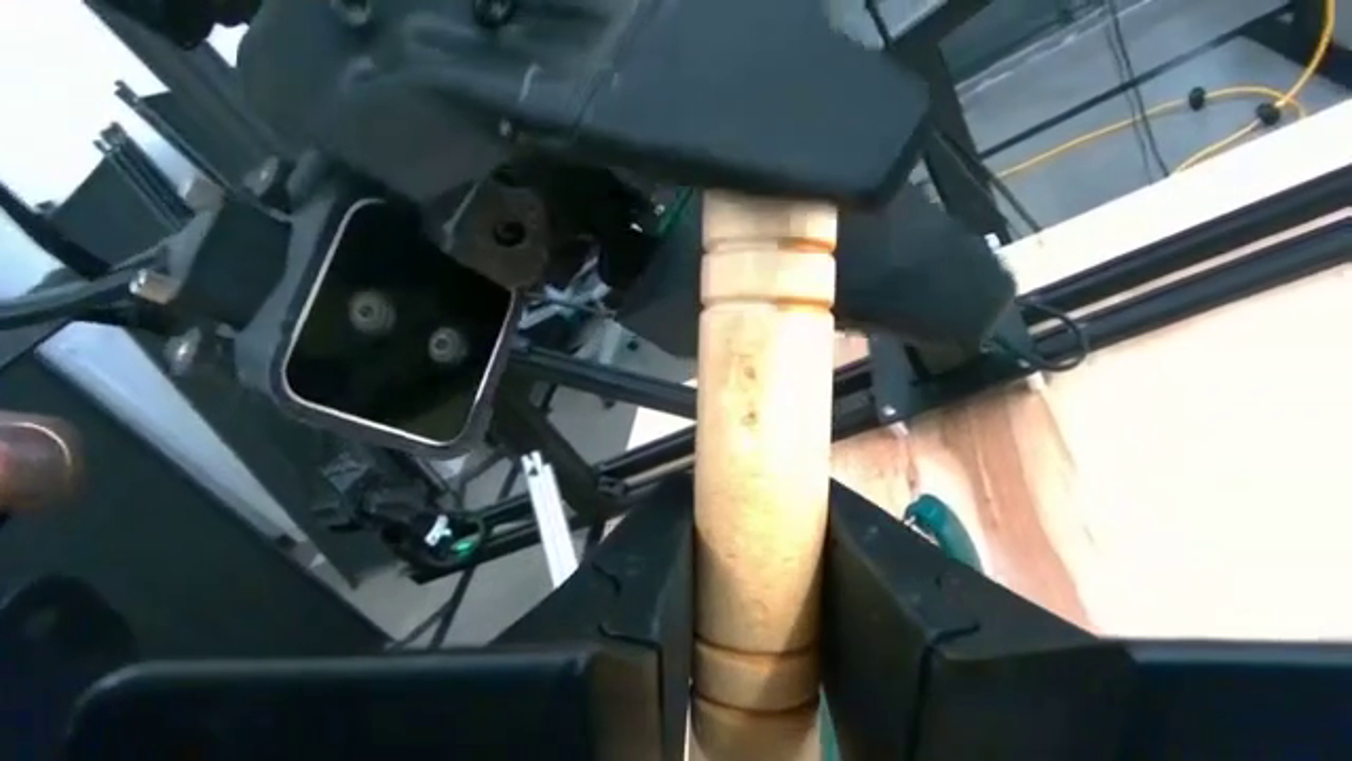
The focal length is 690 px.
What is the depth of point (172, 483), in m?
1.97
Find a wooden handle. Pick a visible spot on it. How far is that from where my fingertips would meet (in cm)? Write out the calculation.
Where the fingertips would meet: at (758, 499), depth ≈ 10.9 cm
Wooden handle: at (755, 633), depth ≈ 8.5 cm
Forward = object depth - fingertip depth = 8.5 - 10.9 = -2.4 cm
Right of the fingertips ≈ -0.3 cm
Down from the fingertips ≈ 1.3 cm
Total distance = √(forward² + right² + down²) = √((-2.4)² + (-0.3)² + 1.3²) = 2.7 cm
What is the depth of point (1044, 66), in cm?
290.5
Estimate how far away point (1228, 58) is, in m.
2.20
